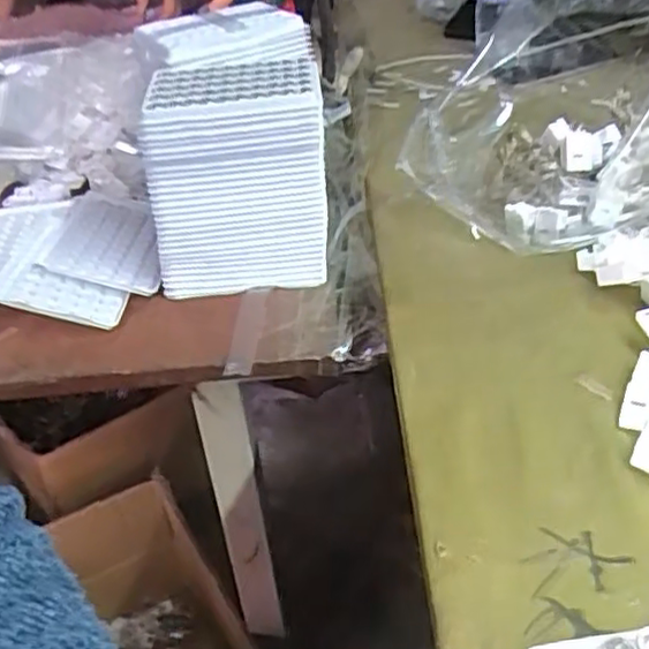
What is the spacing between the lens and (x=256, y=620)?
2.613 ft

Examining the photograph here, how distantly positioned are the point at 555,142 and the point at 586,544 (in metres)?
0.319

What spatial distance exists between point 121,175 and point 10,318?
239mm

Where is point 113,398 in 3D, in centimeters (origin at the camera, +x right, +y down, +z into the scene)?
(-34.8, 12.2, 128.9)

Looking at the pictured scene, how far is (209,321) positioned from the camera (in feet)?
1.906

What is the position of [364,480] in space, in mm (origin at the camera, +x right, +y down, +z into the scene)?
(59, 227, 1116)

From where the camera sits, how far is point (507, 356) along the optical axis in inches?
17.52

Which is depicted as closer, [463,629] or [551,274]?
[463,629]

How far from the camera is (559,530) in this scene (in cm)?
33.8

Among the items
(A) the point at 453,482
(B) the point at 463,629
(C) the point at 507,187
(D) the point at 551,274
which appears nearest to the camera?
(B) the point at 463,629

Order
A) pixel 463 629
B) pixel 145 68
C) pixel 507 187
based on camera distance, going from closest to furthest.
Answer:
pixel 463 629 < pixel 507 187 < pixel 145 68

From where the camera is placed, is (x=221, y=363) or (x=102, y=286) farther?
(x=102, y=286)

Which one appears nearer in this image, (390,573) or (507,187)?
(507,187)

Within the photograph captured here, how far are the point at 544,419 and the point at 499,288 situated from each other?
12.9cm

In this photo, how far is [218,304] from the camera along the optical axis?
0.599m

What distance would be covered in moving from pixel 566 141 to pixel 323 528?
79.0 cm

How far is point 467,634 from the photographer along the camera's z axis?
30.8cm

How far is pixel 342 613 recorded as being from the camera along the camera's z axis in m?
1.067

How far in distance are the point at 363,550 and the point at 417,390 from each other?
70.6 centimetres

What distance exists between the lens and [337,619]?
1.068m

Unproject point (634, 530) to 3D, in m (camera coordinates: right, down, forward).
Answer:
(0.138, 0.092, 0.334)

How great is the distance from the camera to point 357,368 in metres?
0.535

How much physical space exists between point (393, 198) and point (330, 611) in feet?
2.348
